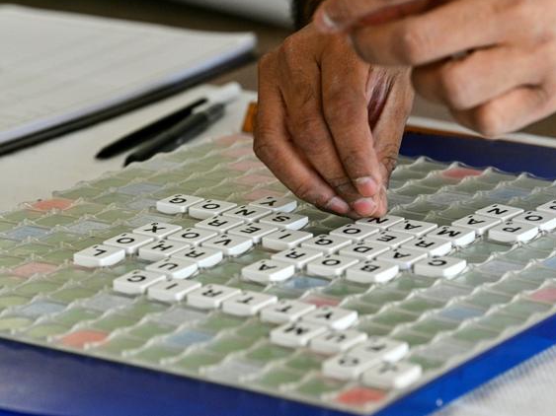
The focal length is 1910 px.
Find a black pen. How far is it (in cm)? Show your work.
Pixel: (168, 120)
Endpoints: (96, 157), (239, 86)
Span in pixels = sqrt((239 - 96)**2 + (157 - 86)**2) = 160 px
True span ~ 10.5 cm
Distance from the camera = focal length * true span / span in pixels = 1910 * 10.5 / 160 = 125.3 cm
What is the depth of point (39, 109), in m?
1.297
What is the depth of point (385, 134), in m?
1.059
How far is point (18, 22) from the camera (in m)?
1.563
